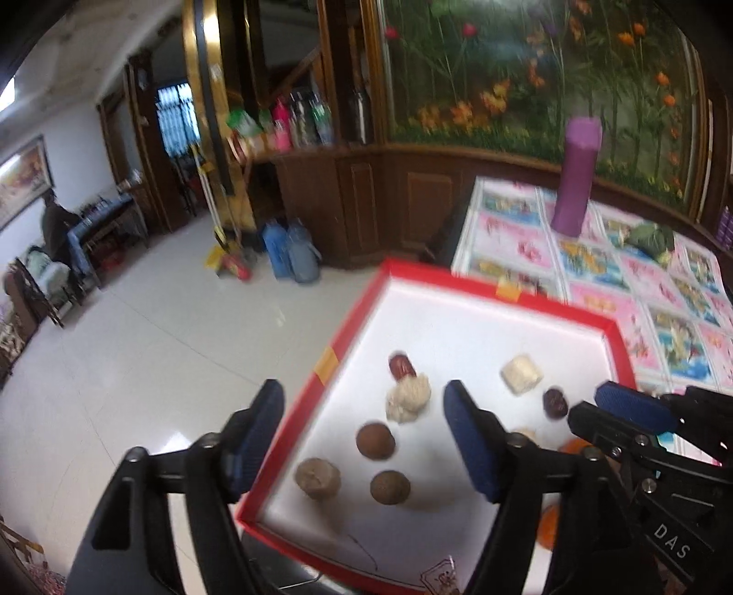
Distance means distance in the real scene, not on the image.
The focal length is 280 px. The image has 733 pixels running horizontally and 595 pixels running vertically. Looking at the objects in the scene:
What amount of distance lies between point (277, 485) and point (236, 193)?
2051 millimetres

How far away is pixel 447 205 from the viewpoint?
4.417 feet

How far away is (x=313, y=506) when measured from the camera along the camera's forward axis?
0.14 m

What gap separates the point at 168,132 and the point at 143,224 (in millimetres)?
2247

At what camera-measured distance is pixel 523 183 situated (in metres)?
1.08

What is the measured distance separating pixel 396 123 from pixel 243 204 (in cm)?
120.0

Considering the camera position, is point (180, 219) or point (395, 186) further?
point (180, 219)

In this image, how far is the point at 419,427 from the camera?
0.18m

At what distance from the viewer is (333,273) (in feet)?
5.74

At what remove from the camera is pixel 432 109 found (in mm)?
1107

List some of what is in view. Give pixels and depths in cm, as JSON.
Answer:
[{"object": "dark red wrinkled date", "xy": [402, 366], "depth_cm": 20.2}, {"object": "beige rough nut", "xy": [317, 478], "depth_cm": 14.2}, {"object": "pale tiled floor", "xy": [151, 348], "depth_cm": 136.4}]

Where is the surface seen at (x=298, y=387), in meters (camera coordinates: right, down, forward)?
(-0.274, 0.330, 1.132)

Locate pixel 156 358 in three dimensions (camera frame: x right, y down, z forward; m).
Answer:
(-1.200, 0.286, 1.300)

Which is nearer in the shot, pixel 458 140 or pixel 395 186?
pixel 458 140

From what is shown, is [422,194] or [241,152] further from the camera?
[241,152]

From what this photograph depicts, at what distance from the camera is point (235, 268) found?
179.9cm

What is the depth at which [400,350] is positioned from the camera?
0.23m

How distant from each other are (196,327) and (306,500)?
1.64 meters
